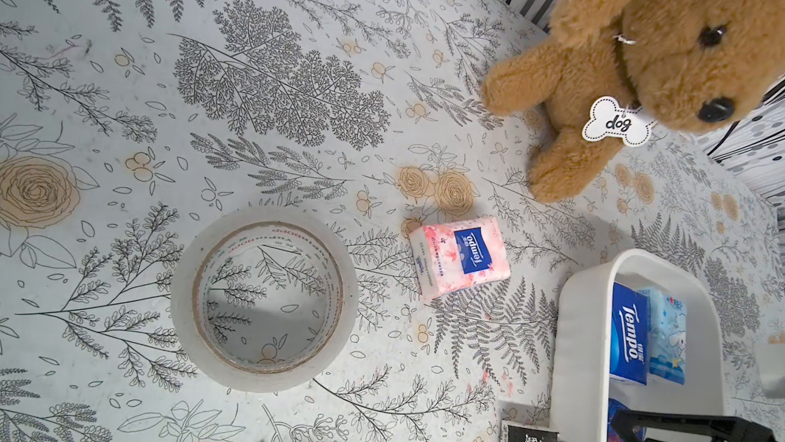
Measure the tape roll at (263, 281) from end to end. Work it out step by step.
Real span ≈ 9.5 cm
Opposite edges: (237, 212), (292, 386)
Span in pixels = sqrt((292 - 237)^2 + (386 - 212)^2) = 182 px
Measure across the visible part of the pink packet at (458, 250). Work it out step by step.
Real span ≈ 4.8 cm
Opposite edges: (451, 223), (467, 286)
Span in pixels = sqrt((467 - 451)^2 + (286 - 223)^2) = 65 px
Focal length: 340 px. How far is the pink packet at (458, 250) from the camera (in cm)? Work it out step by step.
Depth = focal length * real span / span in pixels = 340 * 4.8 / 65 = 25.1 cm
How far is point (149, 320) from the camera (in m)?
0.201
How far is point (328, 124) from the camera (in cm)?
26.9
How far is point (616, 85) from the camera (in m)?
0.266
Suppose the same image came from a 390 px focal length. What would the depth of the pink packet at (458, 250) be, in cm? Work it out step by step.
Depth = focal length * real span / span in pixels = 390 * 4.8 / 65 = 28.8 cm
